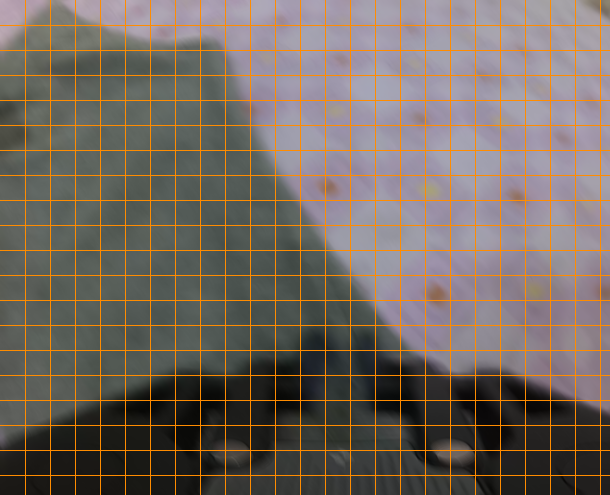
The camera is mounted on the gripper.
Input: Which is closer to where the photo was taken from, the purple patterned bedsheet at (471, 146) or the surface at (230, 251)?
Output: the surface at (230, 251)
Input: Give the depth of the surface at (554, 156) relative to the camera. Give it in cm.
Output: 20.5cm
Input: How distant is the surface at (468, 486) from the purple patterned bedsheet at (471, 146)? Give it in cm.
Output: 20.4cm
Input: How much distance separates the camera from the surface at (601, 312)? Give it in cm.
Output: 15.9cm
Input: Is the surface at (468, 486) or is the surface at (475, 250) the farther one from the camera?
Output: the surface at (475, 250)
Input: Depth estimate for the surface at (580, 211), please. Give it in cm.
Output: 18.7cm
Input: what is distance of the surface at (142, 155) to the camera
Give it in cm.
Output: 20.6cm
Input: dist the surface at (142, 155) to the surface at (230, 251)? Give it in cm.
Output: 8.8cm
